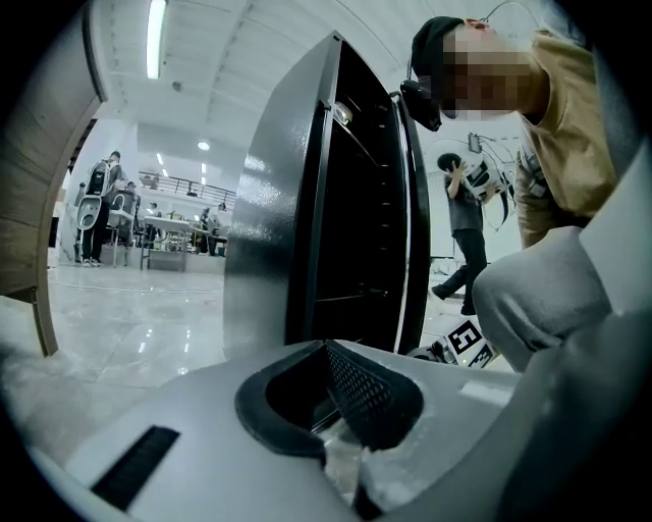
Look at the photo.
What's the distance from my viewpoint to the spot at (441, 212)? Approx. 273 cm.
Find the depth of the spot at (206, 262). Approx. 230 cm.
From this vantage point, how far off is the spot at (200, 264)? Approx. 222 cm.
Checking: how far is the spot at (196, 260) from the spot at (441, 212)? Approx. 480 cm.
